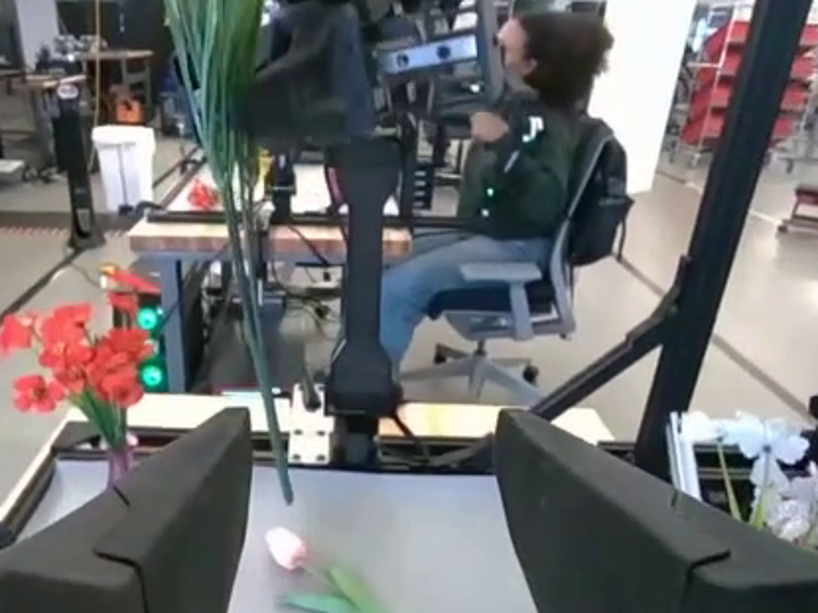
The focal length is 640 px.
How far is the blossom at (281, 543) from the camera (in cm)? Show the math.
Real span ≈ 5.0 cm
Edge pixels: (269, 531), (302, 564)
Span in the image = sqrt((302 - 269)^2 + (564 - 531)^2) = 47 px
Distance = focal length * real span / span in the image = 640 * 5.0 / 47 = 68.1 cm
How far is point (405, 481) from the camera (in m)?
0.76
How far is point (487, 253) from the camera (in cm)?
170.4
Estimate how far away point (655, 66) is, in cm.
451.4
